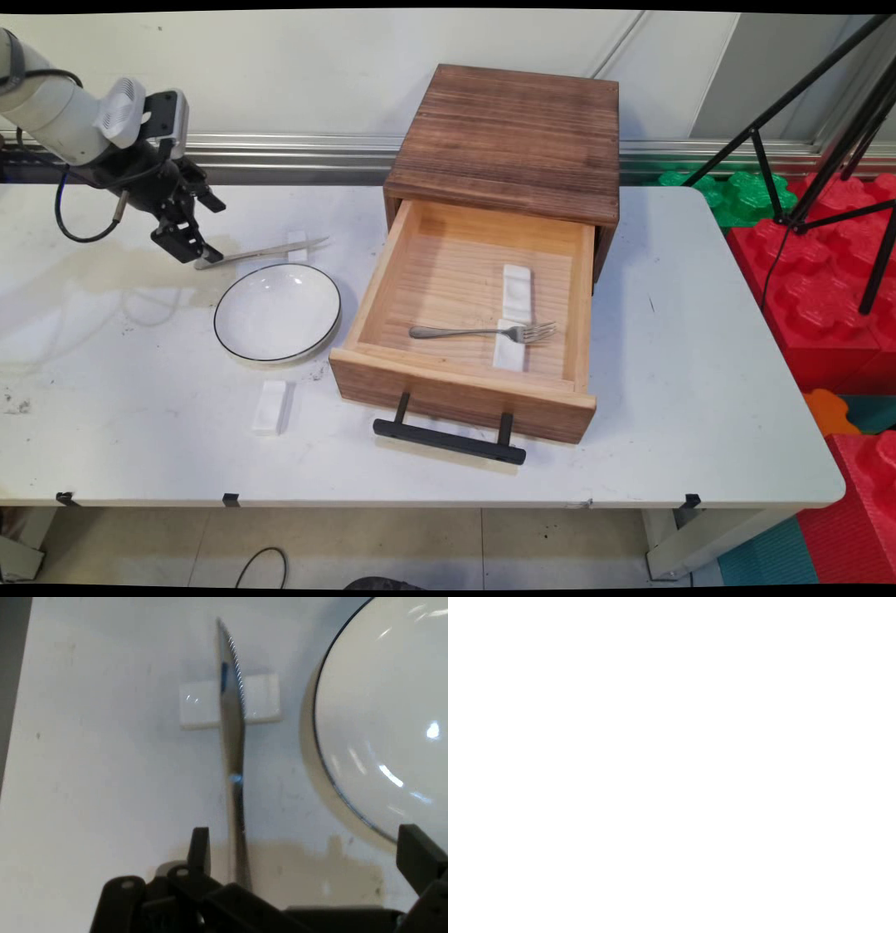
the spot at [41, 651]-the white block at [262, 701] closer to camera: the white block at [262, 701]
farthest of the spot at [73, 698] and the spot at [367, 801]: the spot at [73, 698]
depth at the knife at [231, 730]: 305mm
the spot at [13, 721] observed depth: 352mm
sensor-to-spot at [418, 645] distance: 285mm
measured depth of the spot at [257, 730]: 311mm
